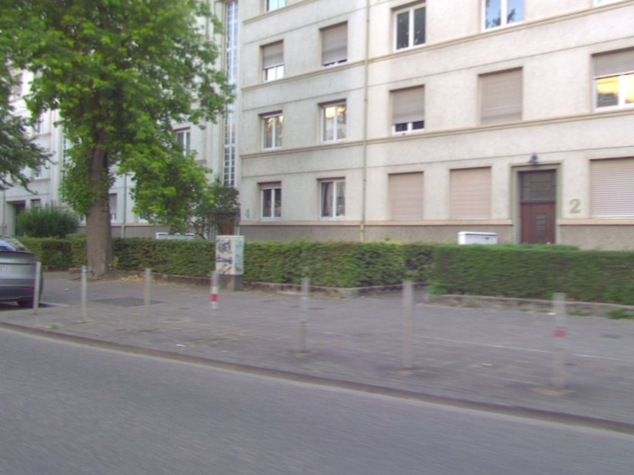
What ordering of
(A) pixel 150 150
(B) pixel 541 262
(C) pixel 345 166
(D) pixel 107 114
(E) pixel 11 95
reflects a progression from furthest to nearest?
(C) pixel 345 166 → (A) pixel 150 150 → (D) pixel 107 114 → (E) pixel 11 95 → (B) pixel 541 262

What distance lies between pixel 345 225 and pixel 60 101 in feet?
34.0

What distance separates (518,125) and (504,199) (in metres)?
2.26

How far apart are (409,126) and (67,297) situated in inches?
483

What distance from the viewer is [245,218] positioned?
2732cm

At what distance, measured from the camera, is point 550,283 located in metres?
10.4

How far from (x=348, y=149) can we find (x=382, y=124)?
1.85 metres

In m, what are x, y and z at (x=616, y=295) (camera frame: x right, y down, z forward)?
(5.13, 0.97, 9.75)

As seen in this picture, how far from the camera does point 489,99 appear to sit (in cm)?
1886

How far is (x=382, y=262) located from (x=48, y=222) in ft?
78.6

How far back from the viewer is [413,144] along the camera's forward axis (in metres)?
20.8

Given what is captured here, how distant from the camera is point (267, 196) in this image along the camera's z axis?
2727 cm

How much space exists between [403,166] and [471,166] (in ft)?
9.10

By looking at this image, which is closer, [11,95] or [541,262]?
[541,262]

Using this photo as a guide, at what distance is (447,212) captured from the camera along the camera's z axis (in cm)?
1975

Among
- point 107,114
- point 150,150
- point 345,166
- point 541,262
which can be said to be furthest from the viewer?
point 345,166

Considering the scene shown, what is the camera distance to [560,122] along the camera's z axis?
17.0m

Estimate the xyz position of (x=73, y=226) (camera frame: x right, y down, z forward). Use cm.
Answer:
(-1283, -61, 3329)

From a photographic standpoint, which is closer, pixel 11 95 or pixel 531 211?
pixel 11 95

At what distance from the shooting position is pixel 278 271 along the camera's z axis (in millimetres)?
14757

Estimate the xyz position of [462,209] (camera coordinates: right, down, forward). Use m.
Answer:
(4.89, -0.93, 19.54)

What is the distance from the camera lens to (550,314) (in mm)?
10002
